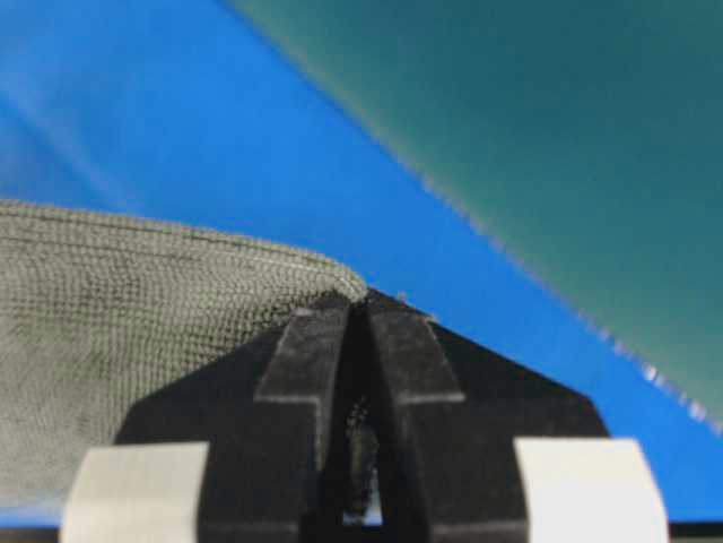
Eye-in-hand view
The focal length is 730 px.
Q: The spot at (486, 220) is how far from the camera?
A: 0.424 meters.
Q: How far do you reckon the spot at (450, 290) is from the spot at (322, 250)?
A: 0.074 meters.
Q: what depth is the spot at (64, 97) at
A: 0.429 meters.
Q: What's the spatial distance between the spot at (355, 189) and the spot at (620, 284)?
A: 0.157 meters.
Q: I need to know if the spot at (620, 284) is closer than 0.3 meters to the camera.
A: No.
